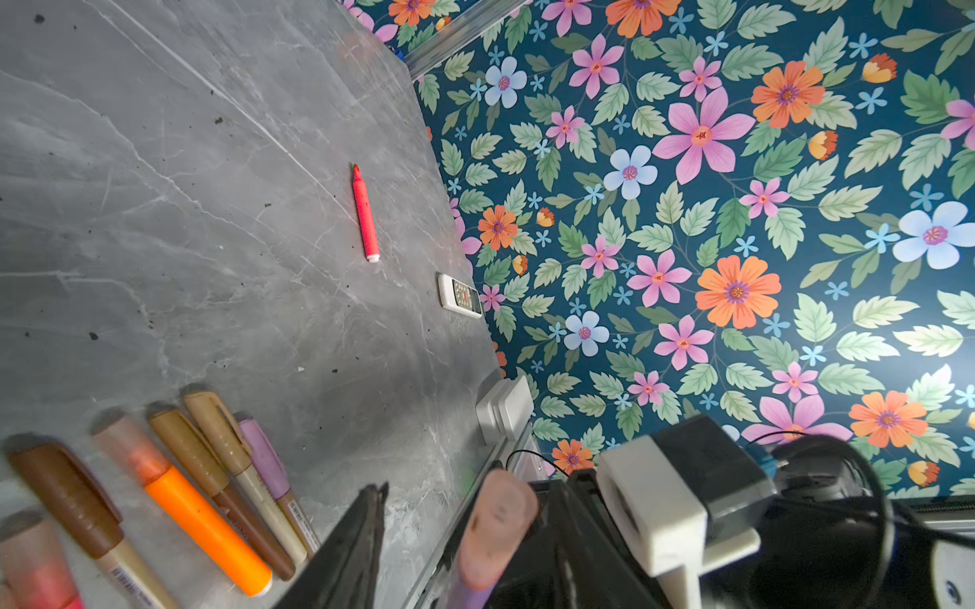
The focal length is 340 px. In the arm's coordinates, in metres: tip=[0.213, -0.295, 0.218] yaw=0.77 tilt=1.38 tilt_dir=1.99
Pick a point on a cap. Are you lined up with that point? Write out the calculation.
Cap: at (181, 436)
Where the gripper would land if it went straight down: (122, 553)
Offset right in the picture ≈ -0.004 m
Offset up in the picture ≈ 0.054 m
Picture right, in the arm's axes = (cos(yaw), sin(yaw)) = (cos(0.77), sin(0.77)) = (0.718, 0.696)
Picture up, in the arm's axes = (-sin(yaw), cos(yaw)) = (-0.696, 0.718)
Move = offset right * picture right + offset up * picture up = -0.004 * (0.718, 0.696) + 0.054 * (-0.696, 0.718) = (-0.040, 0.036) m
Goal = tip + move = (0.213, -0.295) + (-0.040, 0.036) = (0.173, -0.259) m
Distance to move = sqrt((-0.040)^2 + 0.036^2) = 0.054 m
Lined up (within 0.02 m)? 0.054 >= 0.02, so no
